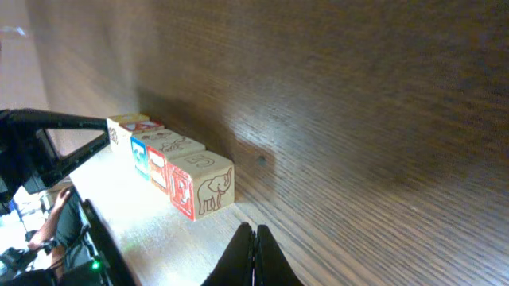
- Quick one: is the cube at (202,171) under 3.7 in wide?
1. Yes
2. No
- 1.
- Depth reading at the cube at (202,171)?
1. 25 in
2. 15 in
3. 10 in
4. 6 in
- 4.
